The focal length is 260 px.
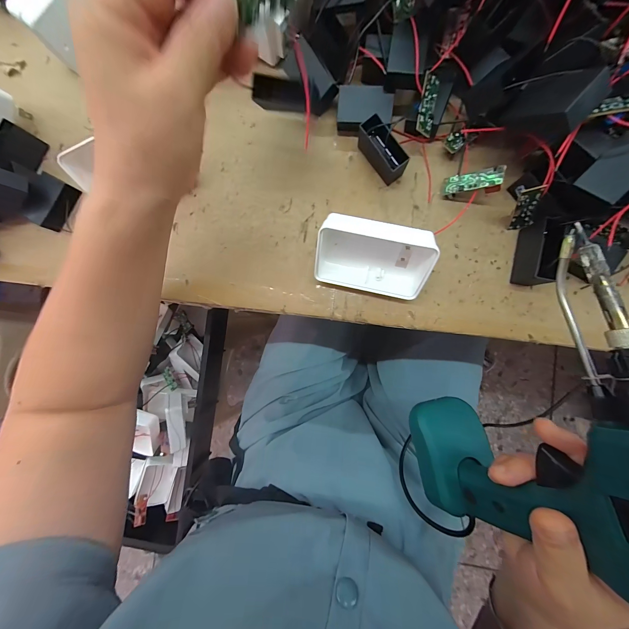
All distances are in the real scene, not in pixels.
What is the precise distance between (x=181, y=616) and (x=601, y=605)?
0.738 ft

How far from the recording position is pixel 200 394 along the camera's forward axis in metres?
0.473

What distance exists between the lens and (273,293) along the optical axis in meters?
0.249

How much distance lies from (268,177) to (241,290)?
0.113 meters

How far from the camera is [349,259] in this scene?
9.37 inches

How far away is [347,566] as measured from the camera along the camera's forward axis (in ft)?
0.637

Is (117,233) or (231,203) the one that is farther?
(231,203)

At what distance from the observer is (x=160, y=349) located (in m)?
0.491

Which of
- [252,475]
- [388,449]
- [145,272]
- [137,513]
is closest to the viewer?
[145,272]

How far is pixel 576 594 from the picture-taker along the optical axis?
0.142 metres

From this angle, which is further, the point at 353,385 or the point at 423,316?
the point at 353,385

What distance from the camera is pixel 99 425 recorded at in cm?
20.7

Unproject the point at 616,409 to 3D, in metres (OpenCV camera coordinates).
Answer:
(0.147, 0.046, 0.128)

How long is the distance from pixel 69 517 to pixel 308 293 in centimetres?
23.3

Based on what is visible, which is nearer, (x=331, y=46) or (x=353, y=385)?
(x=331, y=46)

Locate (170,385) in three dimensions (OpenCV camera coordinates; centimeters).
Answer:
(-26.5, 13.1, 48.5)

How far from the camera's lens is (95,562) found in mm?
154

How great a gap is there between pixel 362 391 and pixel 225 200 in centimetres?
41.1

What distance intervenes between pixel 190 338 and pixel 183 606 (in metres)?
0.426

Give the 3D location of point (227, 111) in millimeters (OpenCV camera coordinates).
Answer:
(-85, -198, 258)

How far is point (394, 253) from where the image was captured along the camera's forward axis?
0.734 feet

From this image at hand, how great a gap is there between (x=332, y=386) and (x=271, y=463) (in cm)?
14.4

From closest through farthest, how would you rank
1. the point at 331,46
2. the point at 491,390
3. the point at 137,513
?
the point at 331,46
the point at 137,513
the point at 491,390
